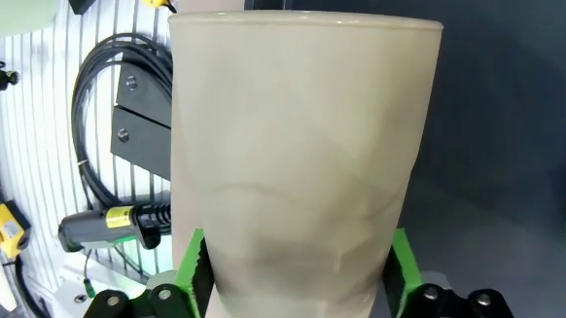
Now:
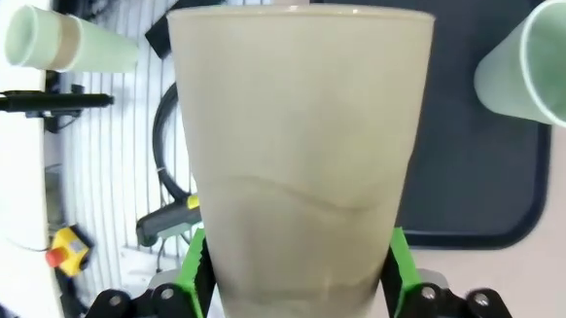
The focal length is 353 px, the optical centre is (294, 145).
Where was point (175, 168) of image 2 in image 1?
[98, 162]
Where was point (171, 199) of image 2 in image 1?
[96, 202]
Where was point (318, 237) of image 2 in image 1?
moved
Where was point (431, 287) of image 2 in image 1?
on the gripper
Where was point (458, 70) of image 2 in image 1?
[549, 168]
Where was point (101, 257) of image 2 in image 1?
[39, 238]
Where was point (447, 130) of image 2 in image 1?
[489, 271]
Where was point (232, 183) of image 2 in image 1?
moved
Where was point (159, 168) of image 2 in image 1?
[81, 161]
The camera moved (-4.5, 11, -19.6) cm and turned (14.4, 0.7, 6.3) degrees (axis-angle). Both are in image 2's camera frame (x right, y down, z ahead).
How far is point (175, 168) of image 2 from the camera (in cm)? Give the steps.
In image 1: (98, 162)
Lens distortion: too large to triangulate
Estimated depth: about 57.9 cm
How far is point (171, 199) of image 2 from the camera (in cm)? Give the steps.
In image 1: (96, 202)
Lens distortion: too large to triangulate
Estimated depth: about 57.9 cm
